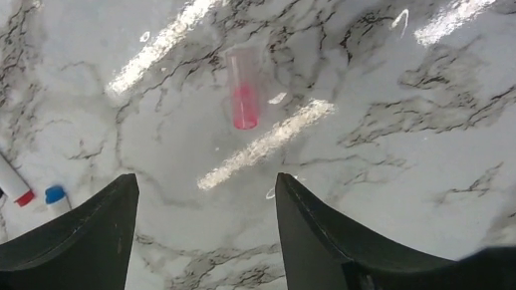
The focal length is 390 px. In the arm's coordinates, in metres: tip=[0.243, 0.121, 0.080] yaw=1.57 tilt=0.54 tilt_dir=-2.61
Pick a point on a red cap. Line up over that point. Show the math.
Red cap: at (27, 196)
Spot straight below the gripper: (246, 122)
Offset right in the image ≈ -0.154 m
Offset up in the image ≈ -0.070 m
Image right, in the arm's axes = (cos(yaw), sin(yaw)) = (cos(1.57), sin(1.57)) = (0.001, 1.000)
Image up, in the arm's axes = (-sin(yaw), cos(yaw)) = (-1.000, 0.001)
Move = offset right × image right + offset up × image up = -0.154 × (0.001, 1.000) + (-0.070) × (-1.000, 0.001) = (0.070, -0.154) m
Target = tip + move = (0.243, 0.121) + (0.070, -0.154) = (0.313, -0.033) m
Distance to move = √(0.070² + (-0.154)²) = 0.169 m
Already lined up (within 0.02 m)? 0.169 ≥ 0.02, so no
